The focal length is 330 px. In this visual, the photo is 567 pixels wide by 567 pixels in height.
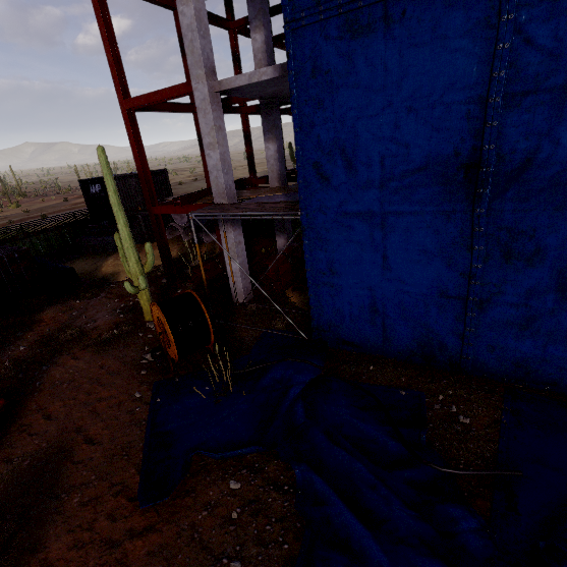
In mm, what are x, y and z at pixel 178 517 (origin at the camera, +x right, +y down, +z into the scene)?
(-1809, 4025, 5616)

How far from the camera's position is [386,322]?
851 cm

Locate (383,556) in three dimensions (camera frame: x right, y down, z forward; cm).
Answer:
(139, 382, 464)

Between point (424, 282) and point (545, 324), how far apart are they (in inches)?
94.7

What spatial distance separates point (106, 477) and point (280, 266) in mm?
8610

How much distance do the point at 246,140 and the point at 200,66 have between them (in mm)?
9323

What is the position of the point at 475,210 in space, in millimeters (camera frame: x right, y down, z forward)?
(3840, -1470, 6578)

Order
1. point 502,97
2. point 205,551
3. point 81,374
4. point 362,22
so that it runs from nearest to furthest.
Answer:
point 205,551
point 502,97
point 362,22
point 81,374

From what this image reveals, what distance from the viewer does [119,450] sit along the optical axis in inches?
278

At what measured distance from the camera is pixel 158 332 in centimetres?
981

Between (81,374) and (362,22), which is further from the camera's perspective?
(81,374)

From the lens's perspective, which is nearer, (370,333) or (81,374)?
(370,333)

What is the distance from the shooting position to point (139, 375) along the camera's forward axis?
9476 mm

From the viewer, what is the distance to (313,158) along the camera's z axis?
25.2 feet

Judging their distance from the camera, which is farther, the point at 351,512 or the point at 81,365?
the point at 81,365

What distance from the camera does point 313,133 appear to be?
7.47 metres

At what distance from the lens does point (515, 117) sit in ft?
18.8

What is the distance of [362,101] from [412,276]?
3981 millimetres

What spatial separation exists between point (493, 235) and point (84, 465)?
9.64 m

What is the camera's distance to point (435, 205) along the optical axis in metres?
6.88

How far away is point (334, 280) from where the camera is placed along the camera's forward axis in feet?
28.7

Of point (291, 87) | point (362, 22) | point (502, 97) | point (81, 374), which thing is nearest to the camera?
point (502, 97)

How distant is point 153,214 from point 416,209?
10860 mm
